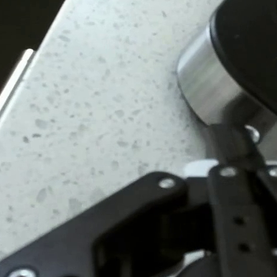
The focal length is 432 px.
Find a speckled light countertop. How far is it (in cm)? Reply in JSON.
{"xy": [97, 87], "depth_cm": 17.4}
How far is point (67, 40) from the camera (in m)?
0.18
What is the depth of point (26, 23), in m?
0.93
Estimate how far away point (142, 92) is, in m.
0.18
